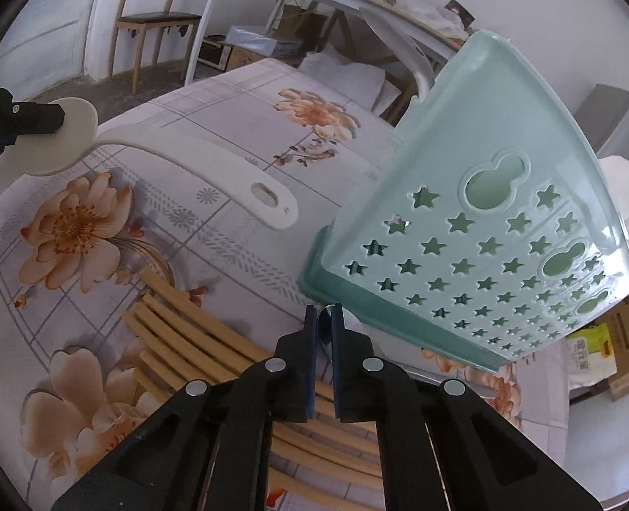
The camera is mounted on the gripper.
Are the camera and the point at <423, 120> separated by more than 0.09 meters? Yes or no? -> No
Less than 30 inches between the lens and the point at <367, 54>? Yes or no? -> No
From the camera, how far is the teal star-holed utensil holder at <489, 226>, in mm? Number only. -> 82
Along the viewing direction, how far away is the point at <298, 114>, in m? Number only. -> 0.265
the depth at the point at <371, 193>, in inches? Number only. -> 3.7
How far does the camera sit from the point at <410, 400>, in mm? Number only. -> 60
